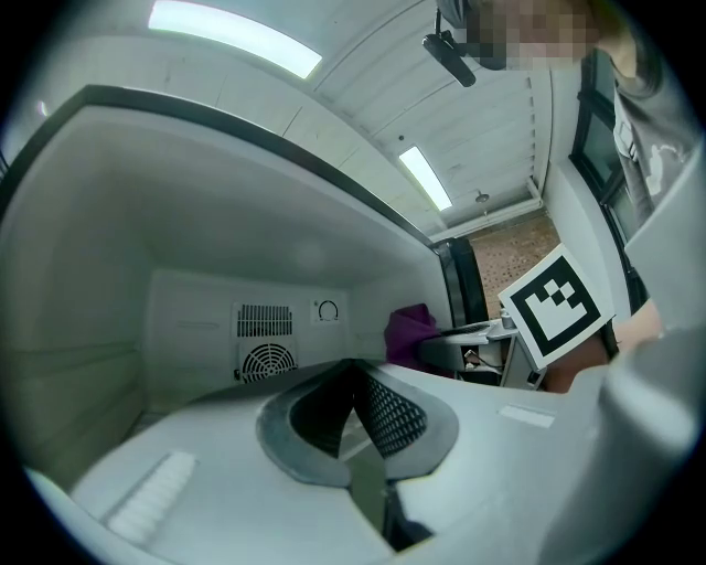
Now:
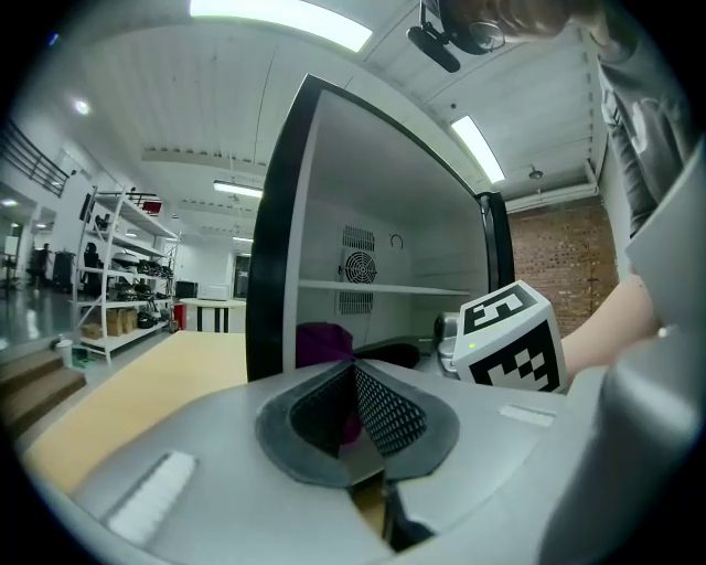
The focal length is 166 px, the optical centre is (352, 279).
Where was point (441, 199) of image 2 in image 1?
[381, 258]
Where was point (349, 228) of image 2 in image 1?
[248, 309]
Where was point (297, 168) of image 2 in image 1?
moved
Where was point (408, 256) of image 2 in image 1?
[347, 326]
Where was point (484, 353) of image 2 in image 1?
moved
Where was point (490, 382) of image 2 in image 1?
on the gripper
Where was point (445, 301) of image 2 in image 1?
hidden
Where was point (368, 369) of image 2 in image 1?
on the gripper
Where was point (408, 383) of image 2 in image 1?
on the gripper
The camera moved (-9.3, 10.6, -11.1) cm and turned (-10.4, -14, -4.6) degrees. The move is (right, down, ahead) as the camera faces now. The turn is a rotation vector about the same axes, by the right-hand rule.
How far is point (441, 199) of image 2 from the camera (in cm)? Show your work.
In image 1: (381, 258)
Lens distortion: too large to triangulate
Estimated depth ~ 30.0 cm
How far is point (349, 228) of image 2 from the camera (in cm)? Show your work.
In image 1: (248, 309)
Lens distortion: too large to triangulate
Estimated depth ~ 37.2 cm
